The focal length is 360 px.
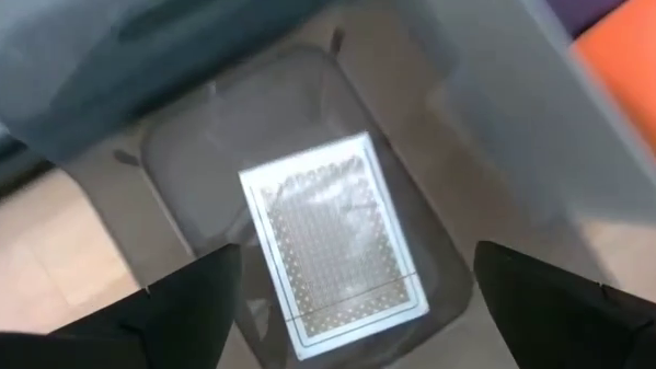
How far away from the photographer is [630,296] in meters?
0.068

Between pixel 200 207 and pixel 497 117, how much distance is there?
162mm

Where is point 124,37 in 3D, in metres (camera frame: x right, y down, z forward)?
(-0.076, -0.055, 0.132)

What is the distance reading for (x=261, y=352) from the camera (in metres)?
0.170

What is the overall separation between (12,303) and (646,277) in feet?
1.097

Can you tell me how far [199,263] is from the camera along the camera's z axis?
0.288 ft

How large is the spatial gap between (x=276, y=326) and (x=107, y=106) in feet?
0.420

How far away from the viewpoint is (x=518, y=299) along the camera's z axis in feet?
0.277

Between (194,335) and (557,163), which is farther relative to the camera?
(557,163)

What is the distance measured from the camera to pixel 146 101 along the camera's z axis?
16.9 centimetres

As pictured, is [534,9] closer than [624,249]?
Yes

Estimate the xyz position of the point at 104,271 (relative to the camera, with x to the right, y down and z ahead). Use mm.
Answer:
(-111, 43, 172)

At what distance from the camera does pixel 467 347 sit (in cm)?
18.5

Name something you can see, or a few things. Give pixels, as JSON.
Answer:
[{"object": "white-edged card", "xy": [337, 243]}]

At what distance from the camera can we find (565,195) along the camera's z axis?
18.0 cm

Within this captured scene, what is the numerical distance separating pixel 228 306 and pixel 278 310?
0.087 meters

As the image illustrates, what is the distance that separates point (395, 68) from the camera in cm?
20.2

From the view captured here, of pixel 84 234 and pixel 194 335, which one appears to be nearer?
pixel 194 335
